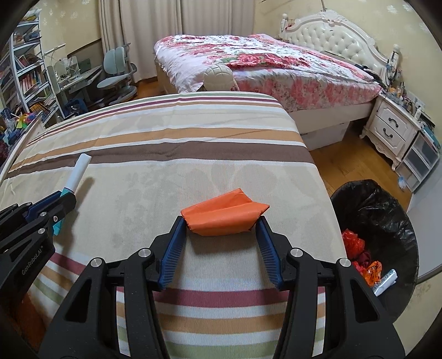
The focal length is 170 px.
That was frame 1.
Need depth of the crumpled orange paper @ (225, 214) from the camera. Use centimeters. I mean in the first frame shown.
10.7

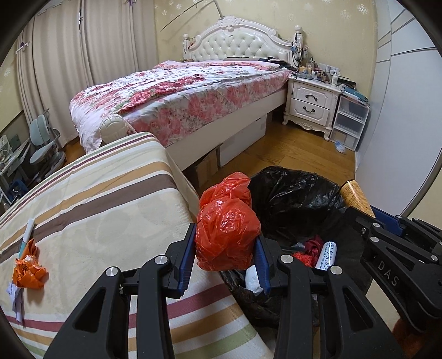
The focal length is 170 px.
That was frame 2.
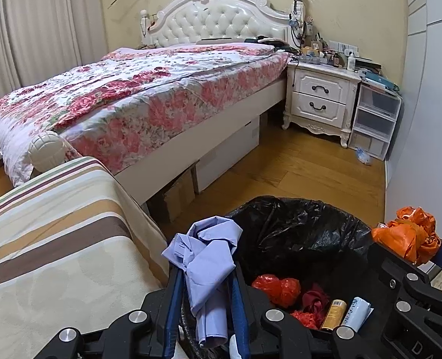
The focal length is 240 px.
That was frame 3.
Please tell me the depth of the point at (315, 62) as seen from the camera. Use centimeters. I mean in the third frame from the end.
68.4

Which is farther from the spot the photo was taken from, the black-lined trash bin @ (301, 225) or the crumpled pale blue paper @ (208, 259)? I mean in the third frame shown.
black-lined trash bin

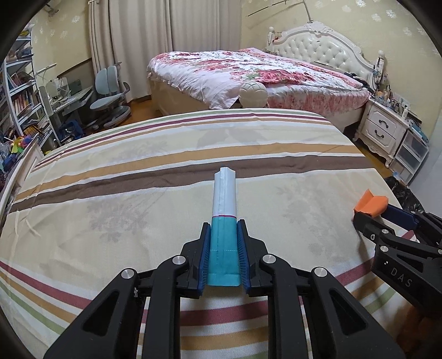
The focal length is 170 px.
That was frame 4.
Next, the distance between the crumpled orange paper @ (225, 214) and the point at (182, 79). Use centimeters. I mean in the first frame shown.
56.0

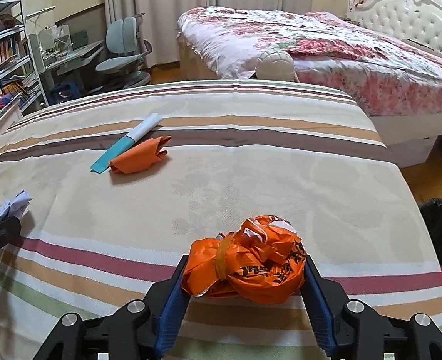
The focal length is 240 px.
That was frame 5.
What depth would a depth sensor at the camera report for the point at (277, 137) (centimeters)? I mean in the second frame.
149.9

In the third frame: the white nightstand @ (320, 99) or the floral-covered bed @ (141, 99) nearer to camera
floral-covered bed

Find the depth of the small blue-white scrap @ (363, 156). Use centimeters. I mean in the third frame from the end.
147.3

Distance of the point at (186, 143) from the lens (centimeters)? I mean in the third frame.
91.4

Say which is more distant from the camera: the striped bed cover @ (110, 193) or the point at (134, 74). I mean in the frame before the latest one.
point at (134, 74)

